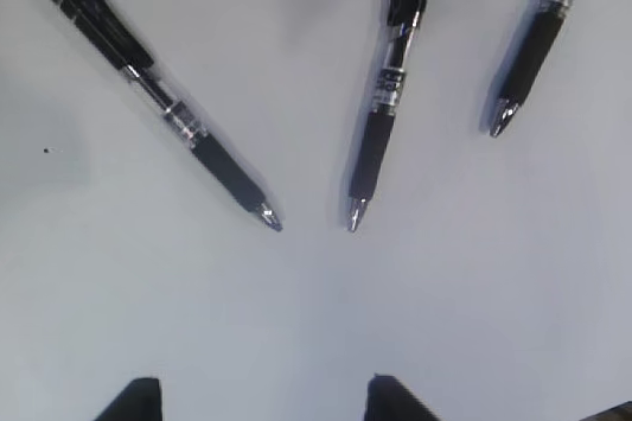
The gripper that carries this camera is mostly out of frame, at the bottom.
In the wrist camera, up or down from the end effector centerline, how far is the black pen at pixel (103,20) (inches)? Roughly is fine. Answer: up: 3
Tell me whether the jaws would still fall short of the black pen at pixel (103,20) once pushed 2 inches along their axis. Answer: Yes
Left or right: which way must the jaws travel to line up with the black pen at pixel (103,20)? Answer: left
